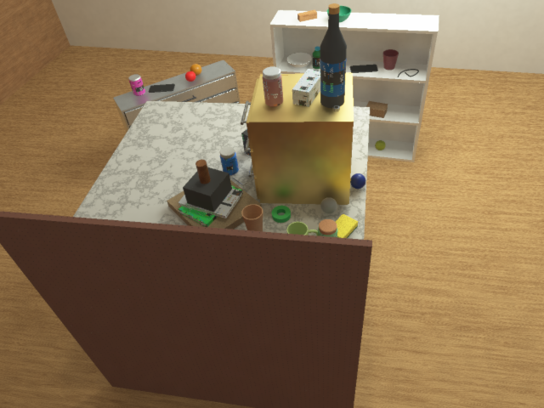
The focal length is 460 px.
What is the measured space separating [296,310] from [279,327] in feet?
0.413

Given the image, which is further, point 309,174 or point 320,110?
point 309,174

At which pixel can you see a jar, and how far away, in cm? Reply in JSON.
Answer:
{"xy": [229, 160], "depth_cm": 172.3}

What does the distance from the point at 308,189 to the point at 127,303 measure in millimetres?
710

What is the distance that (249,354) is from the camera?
1611 mm

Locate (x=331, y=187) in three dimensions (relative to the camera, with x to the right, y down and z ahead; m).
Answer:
(0.202, -0.057, 1.573)

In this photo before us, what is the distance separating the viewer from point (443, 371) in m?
2.019

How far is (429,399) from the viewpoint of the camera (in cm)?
193.8

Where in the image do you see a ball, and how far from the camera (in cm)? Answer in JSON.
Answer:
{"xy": [328, 205], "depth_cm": 156.1}

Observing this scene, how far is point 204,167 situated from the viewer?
1.510 metres

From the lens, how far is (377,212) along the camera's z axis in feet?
8.896

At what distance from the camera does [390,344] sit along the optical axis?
212.5cm

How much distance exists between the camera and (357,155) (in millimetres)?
1805

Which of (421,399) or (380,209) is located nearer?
(421,399)

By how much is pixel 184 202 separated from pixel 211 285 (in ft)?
1.291

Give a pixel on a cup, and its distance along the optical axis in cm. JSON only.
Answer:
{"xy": [251, 214], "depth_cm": 153.9}

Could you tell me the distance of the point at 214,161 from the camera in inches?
73.03

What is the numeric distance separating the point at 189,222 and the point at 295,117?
1.684ft

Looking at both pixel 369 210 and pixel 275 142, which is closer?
pixel 275 142

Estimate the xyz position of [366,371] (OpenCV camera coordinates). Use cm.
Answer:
(42.2, 74.4, 204.7)
